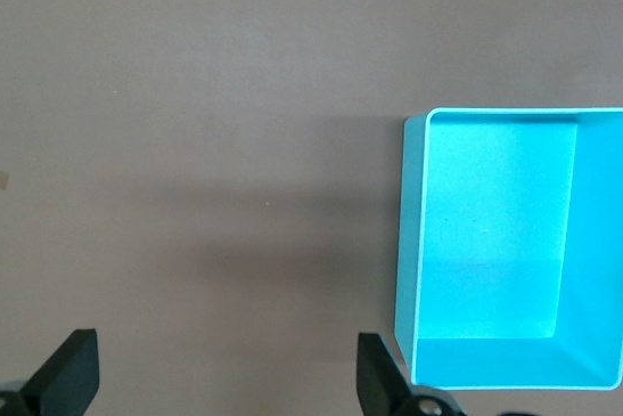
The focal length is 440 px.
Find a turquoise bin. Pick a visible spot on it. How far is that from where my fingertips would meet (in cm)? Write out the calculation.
Where the fingertips would meet: pixel (232, 343), depth: about 16.4 cm
Turquoise bin: pixel (510, 301), depth: about 59.1 cm
Ahead = object depth - fingertip depth = 59.1 - 16.4 = 42.7 cm
Right of the fingertips: about 34.8 cm
Down from the fingertips: about 10.0 cm
Straight-line distance = sqrt(ahead^2 + right^2 + down^2) = sqrt(42.7^2 + 34.8^2 + 10.0^2) = 56.0 cm
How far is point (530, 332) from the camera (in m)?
0.60
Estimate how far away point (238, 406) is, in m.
0.62
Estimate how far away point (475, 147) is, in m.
0.56
